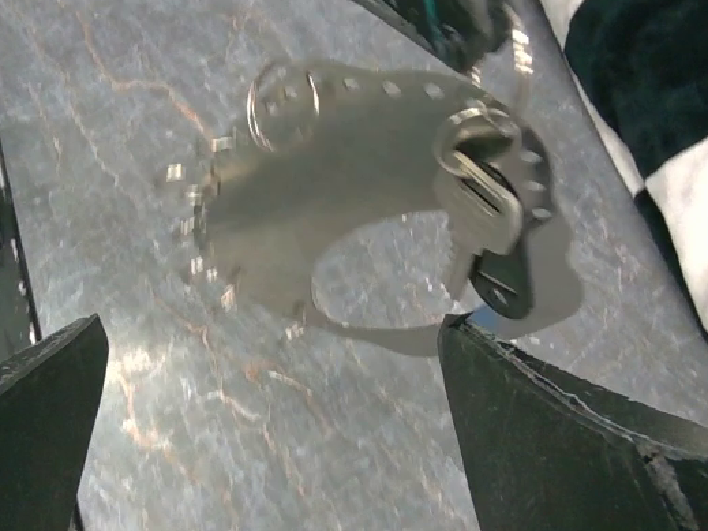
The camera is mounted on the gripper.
Out of the surface at [107, 320] and the surface at [430, 246], which one is the farther away?
the surface at [430, 246]
Can you tell how far the surface at [277, 317] is from the camera?
about 435 millimeters
Is it the surface at [25, 440] or the surface at [74, 277] that's closer to the camera?
the surface at [25, 440]
What's the camera depth reading for the surface at [550, 344]?
about 469 millimeters
Camera-to-surface at [697, 230] range?
about 457 millimeters
